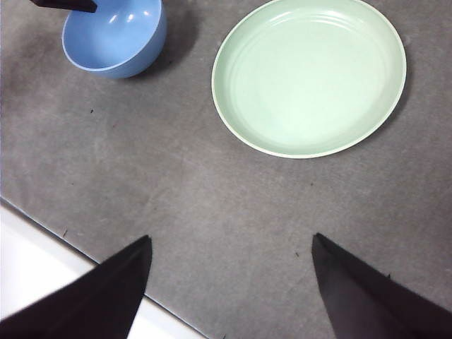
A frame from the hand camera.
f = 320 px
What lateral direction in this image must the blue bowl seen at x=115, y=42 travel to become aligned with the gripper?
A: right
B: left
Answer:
A
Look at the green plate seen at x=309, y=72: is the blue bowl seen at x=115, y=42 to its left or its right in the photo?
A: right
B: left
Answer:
B
